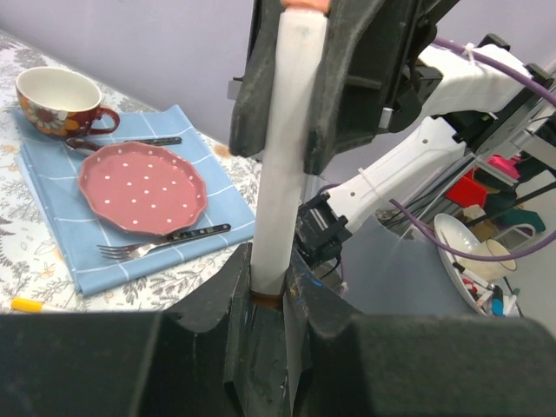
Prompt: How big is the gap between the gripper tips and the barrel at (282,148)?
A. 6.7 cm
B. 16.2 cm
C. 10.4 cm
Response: A

